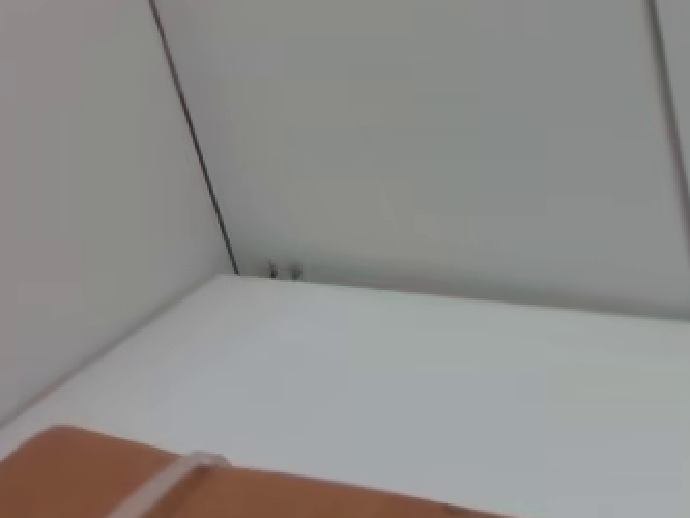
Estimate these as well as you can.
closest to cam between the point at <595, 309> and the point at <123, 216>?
The point at <595, 309>
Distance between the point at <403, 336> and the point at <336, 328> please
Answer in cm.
6.3 centimetres
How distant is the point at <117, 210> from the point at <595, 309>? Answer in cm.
41.4 centimetres
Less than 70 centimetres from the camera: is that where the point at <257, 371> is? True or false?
False
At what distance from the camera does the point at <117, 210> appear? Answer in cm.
106.3 centimetres
